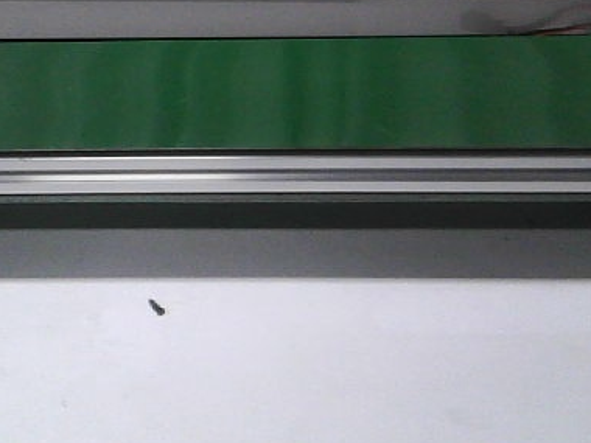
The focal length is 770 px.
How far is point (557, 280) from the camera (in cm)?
37.4
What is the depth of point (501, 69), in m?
0.441
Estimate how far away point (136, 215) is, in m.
0.437
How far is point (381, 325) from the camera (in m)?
0.349
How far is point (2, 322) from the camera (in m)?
0.356
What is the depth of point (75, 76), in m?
0.446
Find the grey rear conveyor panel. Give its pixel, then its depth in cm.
(47, 14), 68.9 cm
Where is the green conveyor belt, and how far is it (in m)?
(523, 90), 0.414 m
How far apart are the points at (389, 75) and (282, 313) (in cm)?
15.3
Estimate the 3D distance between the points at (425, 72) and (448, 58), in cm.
2.8
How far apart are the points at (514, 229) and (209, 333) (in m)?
0.181
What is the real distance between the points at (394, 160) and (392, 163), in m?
0.003
